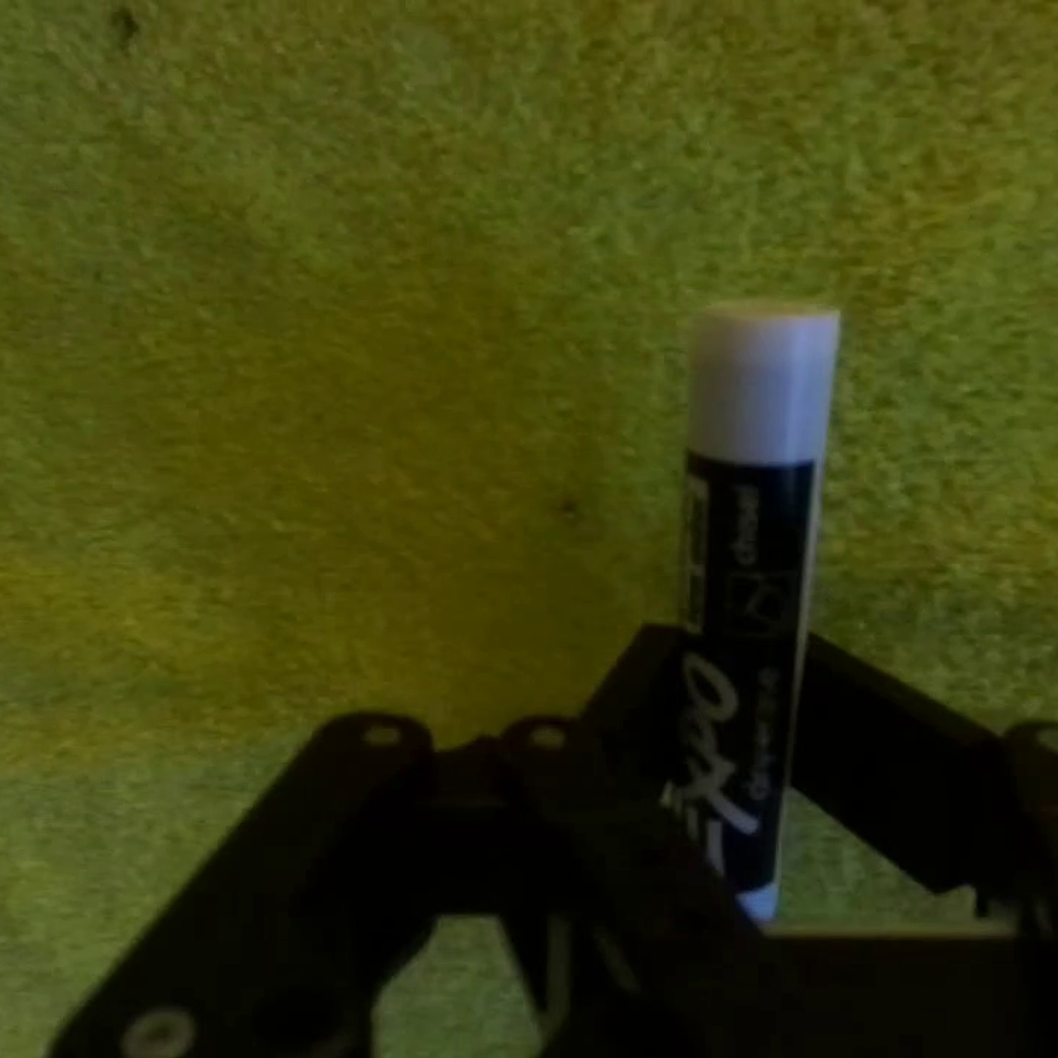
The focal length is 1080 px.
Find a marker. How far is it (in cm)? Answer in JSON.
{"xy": [761, 340], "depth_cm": 13.0}
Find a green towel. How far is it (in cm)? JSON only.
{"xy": [271, 259], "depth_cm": 18.6}
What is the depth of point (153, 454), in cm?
20.2
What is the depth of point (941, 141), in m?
0.15
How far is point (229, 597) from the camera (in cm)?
20.5
